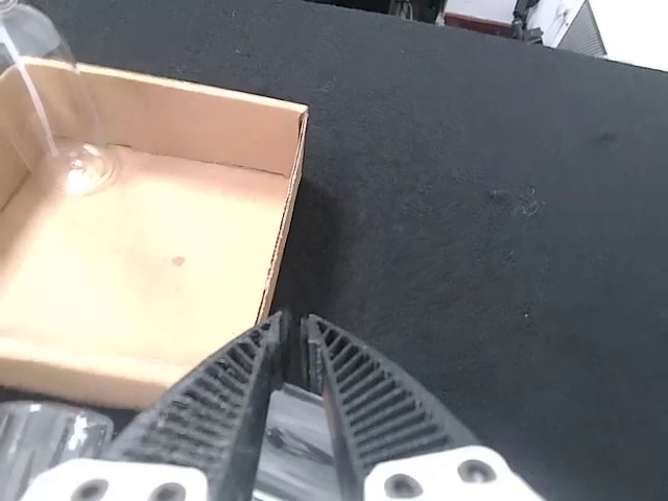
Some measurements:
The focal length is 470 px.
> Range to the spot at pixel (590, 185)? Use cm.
I'd estimate 27.8 cm.
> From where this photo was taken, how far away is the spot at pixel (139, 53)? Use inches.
I'd estimate 11.7 in.
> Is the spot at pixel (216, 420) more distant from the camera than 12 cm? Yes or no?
No
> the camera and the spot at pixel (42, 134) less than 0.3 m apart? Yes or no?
Yes
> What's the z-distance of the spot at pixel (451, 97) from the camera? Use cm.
Maybe 30.3 cm.
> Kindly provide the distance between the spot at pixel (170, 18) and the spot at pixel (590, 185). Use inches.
roughly 11.2 in
